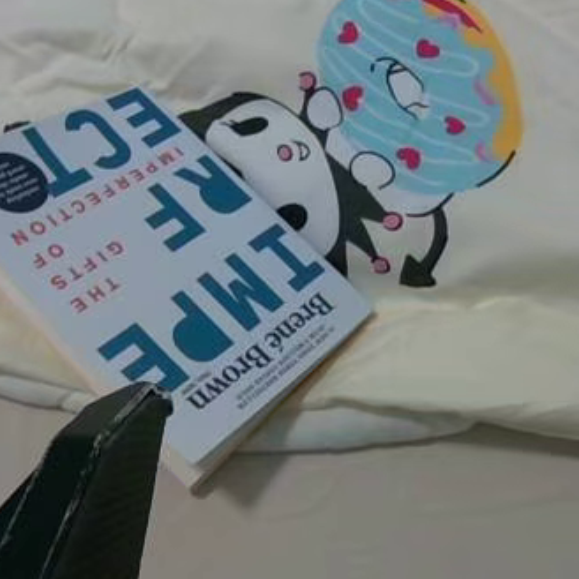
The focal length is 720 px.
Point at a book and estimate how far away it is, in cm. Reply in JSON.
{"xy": [159, 276], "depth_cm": 36.4}
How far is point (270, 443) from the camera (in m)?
0.381
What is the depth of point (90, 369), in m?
0.332
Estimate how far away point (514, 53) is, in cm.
41.3
